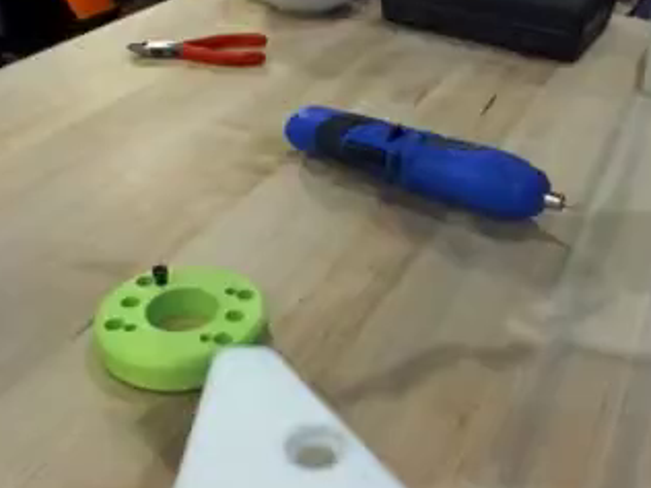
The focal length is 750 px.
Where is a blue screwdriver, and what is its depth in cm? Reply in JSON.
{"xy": [419, 163], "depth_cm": 52.2}
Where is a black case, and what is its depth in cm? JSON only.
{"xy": [501, 1], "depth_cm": 77.0}
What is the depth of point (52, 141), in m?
0.585
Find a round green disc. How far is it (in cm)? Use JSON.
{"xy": [180, 324], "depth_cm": 41.6}
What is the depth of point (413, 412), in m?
0.378
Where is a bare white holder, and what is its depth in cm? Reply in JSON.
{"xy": [295, 484], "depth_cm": 11.9}
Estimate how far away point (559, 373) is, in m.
0.409
